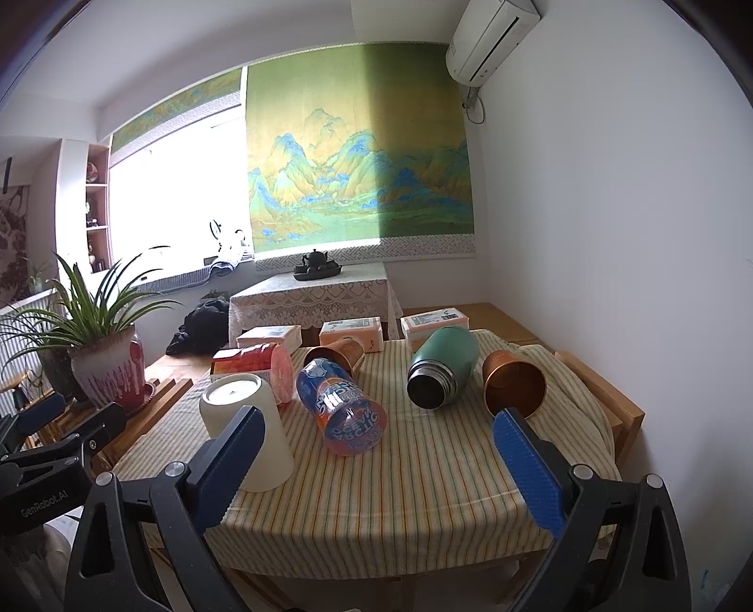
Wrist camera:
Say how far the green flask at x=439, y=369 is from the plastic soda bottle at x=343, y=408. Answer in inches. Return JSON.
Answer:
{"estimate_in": 5}
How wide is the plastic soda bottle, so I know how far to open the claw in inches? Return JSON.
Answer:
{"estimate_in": 2}
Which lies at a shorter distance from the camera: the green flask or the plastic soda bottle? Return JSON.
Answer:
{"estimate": "plastic soda bottle"}
